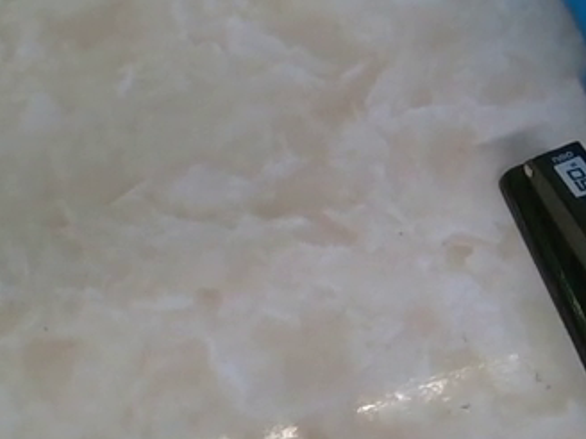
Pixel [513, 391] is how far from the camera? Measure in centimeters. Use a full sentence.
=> Along the camera's viewing axis, pixel [513, 391] is 32 centimeters out.
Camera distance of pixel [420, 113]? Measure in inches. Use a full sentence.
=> Pixel [420, 113] lies at roughly 14 inches from the camera.
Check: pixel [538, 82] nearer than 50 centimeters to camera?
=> Yes.
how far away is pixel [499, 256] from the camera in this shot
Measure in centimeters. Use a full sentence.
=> The estimated depth of pixel [499, 256] from the camera is 34 centimeters.
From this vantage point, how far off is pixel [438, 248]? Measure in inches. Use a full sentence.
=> Relative to the camera, pixel [438, 248] sits at a depth of 13 inches.
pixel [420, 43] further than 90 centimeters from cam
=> No.
